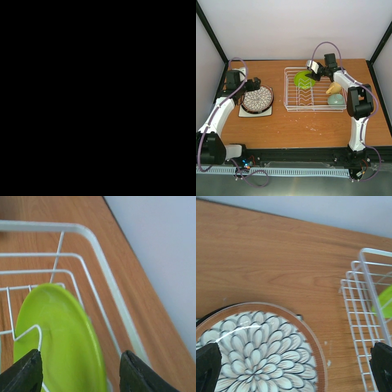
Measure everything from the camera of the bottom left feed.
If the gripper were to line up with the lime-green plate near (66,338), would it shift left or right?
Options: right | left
left

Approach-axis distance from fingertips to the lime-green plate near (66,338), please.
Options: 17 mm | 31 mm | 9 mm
31 mm

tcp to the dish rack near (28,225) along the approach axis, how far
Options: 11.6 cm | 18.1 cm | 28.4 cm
11.6 cm

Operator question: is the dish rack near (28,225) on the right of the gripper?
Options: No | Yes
No

